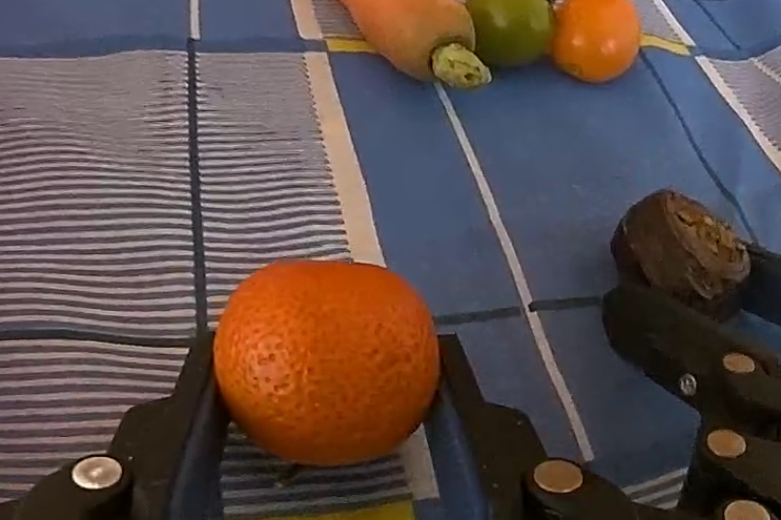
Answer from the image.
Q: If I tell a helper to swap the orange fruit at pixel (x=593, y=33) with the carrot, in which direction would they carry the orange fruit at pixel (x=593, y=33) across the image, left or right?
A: Left.
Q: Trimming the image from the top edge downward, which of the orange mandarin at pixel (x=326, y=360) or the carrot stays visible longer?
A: The orange mandarin.
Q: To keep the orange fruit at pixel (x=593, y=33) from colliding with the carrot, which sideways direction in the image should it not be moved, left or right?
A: Left.
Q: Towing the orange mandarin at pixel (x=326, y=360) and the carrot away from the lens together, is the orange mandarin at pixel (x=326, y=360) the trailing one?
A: Yes.
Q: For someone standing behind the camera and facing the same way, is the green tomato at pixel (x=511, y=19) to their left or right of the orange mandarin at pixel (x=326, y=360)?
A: Right.
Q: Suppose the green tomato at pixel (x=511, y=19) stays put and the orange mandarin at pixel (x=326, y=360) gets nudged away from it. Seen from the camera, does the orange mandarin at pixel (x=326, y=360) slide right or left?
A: Left.
